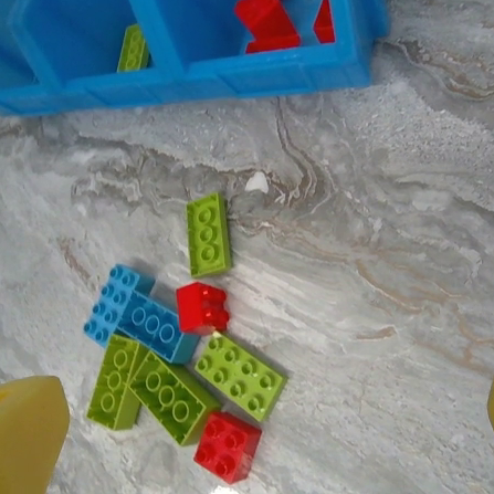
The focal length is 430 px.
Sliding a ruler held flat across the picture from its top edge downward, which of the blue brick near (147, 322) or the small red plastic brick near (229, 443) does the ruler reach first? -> the blue brick
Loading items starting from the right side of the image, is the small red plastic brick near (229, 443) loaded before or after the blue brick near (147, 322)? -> before
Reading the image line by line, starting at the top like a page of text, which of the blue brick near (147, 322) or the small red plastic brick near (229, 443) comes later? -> the small red plastic brick
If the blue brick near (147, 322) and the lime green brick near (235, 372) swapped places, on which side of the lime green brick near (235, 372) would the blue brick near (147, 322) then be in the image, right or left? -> right
